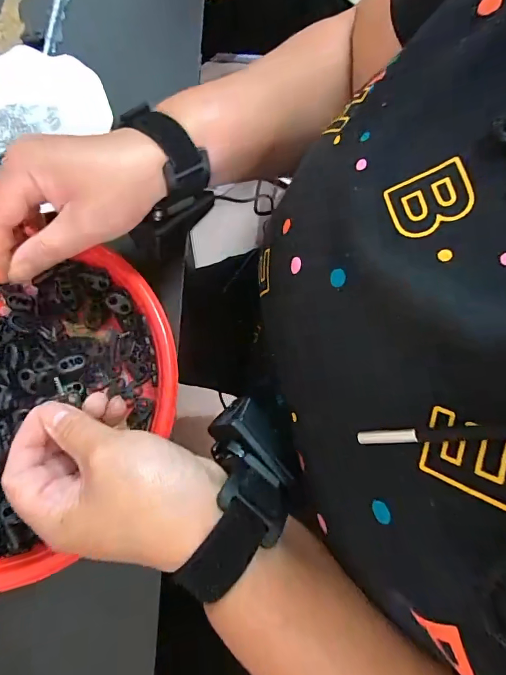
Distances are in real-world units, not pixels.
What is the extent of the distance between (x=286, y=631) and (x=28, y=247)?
23.7 cm

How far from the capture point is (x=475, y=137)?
7.00 inches

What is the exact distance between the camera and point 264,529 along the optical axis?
20.2 cm

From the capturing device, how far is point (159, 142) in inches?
9.51

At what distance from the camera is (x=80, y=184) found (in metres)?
0.22

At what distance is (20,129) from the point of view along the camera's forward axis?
34.1cm

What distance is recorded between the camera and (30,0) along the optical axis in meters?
0.38

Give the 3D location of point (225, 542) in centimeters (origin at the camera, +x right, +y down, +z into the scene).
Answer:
(-1.5, 9.3, 19.5)

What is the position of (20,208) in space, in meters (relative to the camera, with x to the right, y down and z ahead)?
(-0.135, -0.075, 0.215)

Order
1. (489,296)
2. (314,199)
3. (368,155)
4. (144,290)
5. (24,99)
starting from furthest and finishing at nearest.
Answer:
(24,99) > (144,290) > (314,199) > (368,155) > (489,296)

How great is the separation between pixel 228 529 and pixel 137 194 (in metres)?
0.19

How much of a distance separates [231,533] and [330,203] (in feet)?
0.56

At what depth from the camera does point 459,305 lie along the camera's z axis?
7.05 inches

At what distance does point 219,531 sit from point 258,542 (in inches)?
0.75

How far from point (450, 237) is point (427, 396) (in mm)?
70

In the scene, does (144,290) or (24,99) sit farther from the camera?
(24,99)

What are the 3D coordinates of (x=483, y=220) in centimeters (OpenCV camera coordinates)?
(9.5, -5.1, 17.8)

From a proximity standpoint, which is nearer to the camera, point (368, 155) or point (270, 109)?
point (368, 155)

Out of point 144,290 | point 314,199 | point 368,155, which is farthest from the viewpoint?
point 144,290

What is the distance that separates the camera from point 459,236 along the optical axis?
18.1 centimetres

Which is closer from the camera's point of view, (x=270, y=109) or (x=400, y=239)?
(x=400, y=239)

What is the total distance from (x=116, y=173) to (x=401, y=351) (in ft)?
0.60

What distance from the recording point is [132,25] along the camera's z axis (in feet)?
1.41
